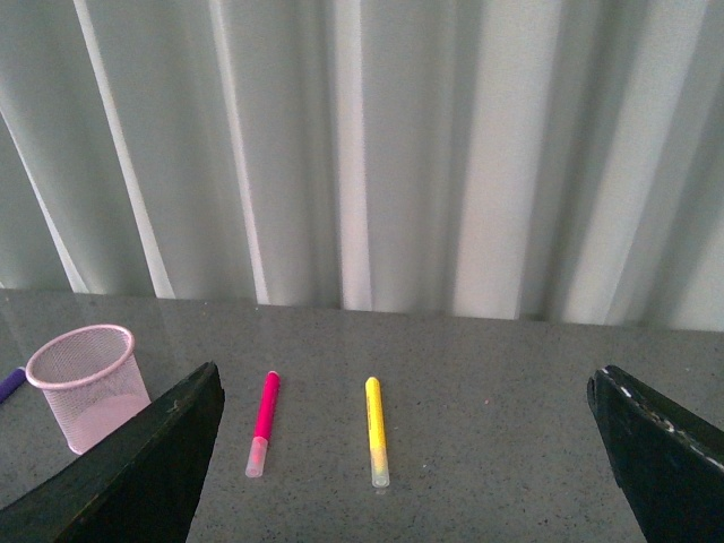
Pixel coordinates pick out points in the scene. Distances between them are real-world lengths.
The segment joining point 703,390 and point 574,78 has a length of 15.2 inches.
The distance between the lens and point 600,80 is 19.8 inches.
The estimated depth of point 218,114 from the camera is 22.9 inches.
Point 489,104 has a depth from the camera of 20.2 inches.
Along the camera's viewing axis, point 692,122 is 19.7 inches out.
